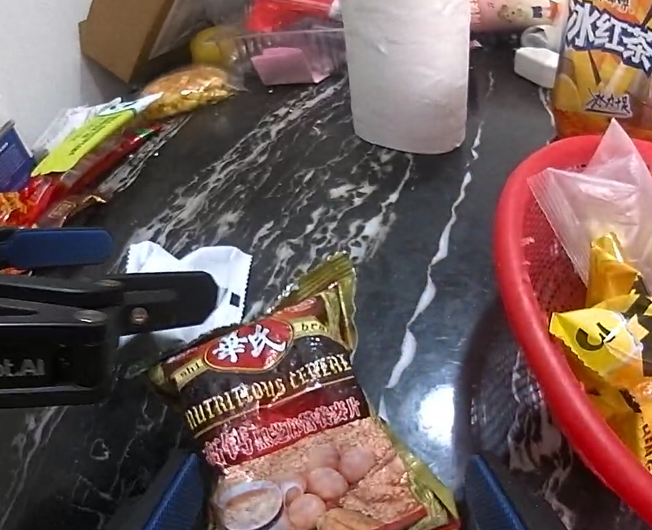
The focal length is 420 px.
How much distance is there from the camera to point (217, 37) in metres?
0.384

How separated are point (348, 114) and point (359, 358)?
0.209m

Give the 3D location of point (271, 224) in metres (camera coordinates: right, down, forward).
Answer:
(-0.029, -0.022, 0.223)

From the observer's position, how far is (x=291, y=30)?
0.344m

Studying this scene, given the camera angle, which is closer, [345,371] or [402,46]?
[345,371]

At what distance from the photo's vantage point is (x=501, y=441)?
0.128 m

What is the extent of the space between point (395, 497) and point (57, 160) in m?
0.311

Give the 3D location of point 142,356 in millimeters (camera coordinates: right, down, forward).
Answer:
(-84, 39, 174)

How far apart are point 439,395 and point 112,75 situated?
20.70 inches

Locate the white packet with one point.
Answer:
(202, 265)

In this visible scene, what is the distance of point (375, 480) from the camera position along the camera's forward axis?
0.099m

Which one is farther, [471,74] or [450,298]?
[471,74]

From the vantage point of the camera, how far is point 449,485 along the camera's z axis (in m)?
0.120

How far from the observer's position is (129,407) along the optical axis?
0.514ft

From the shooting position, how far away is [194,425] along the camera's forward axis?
10.2 centimetres

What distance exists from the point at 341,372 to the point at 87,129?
304mm

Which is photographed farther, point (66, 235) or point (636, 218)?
point (66, 235)

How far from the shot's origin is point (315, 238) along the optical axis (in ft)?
0.690
